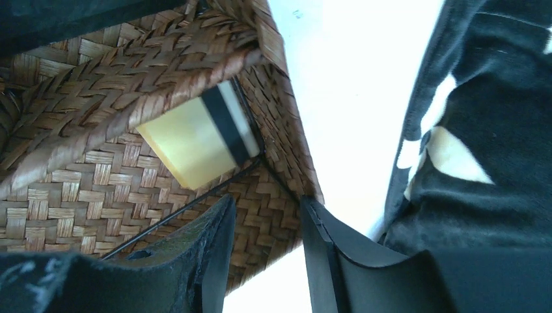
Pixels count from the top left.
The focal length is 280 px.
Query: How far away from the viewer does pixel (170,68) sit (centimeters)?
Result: 10.1 centimeters
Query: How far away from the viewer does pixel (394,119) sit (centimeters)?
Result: 26.7 centimeters
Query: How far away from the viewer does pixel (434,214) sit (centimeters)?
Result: 30.2 centimeters
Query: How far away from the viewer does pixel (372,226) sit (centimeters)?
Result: 37.9 centimeters
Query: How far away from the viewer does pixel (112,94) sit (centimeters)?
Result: 9.9 centimeters
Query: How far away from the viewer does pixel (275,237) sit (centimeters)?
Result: 16.7 centimeters
